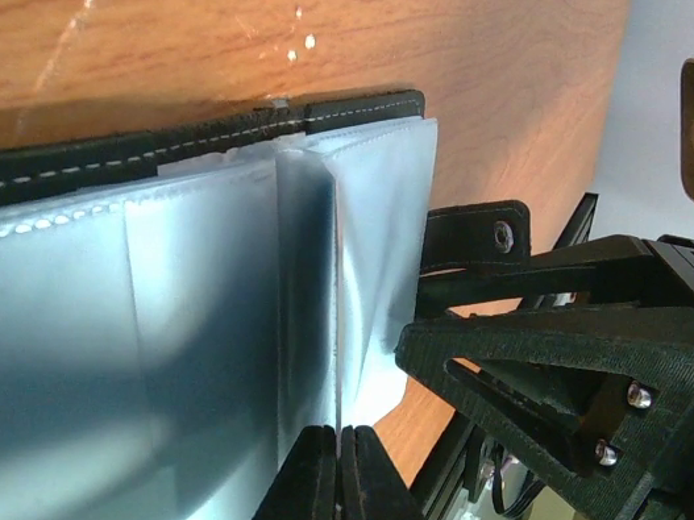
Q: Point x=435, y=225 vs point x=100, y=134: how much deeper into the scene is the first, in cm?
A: 9.4 cm
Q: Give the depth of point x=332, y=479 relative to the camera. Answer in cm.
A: 7.5 cm
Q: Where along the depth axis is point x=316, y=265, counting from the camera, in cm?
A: 10.8 cm
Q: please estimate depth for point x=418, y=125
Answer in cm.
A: 14.0 cm
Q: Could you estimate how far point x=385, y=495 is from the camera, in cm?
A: 6.6 cm
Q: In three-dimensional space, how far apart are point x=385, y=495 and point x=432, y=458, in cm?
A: 25.3 cm
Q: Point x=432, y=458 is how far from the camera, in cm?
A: 30.0 cm
